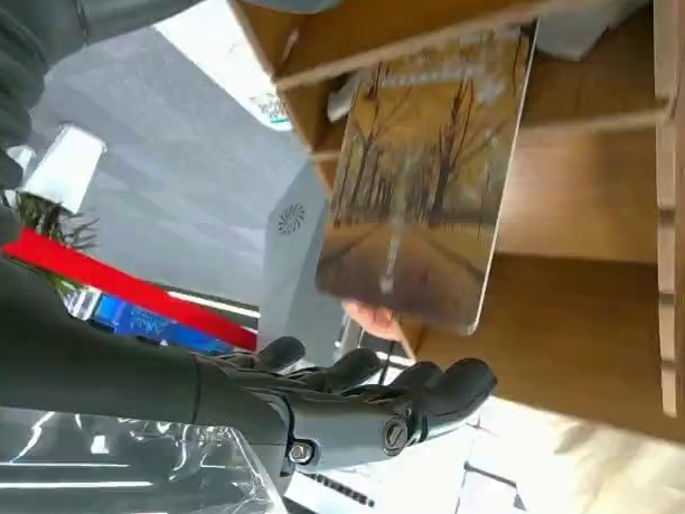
### Q: distance between point <454, 141> and the card located at <420, 181>?
1. 0.140 m 2. 0.029 m 3. 0.014 m 4. 0.064 m
3. 0.014 m

### The card located at <420, 181> — depth?
1. 0.128 m 2. 0.203 m
1. 0.128 m

### Camera-to-point <514, 131> range?
1. 0.056 m 2. 0.112 m
2. 0.112 m

### how far point <516, 180> from point <618, 475>
1. 0.063 m 2. 0.138 m 3. 0.656 m 4. 0.301 m
3. 0.656 m

### How far would I have to move to get from point <485, 224> to point <514, 131> in a straight line?
1. 0.011 m 2. 0.022 m
2. 0.022 m

### How far into the scene is point <454, 141>, counting from the camera?
1. 0.311 m 2. 0.195 m 3. 0.495 m 4. 0.122 m
4. 0.122 m

### Which is closer to where the photo was taken from, point <516, 180> or point <485, 224>?
1. point <516, 180> 2. point <485, 224>
2. point <485, 224>

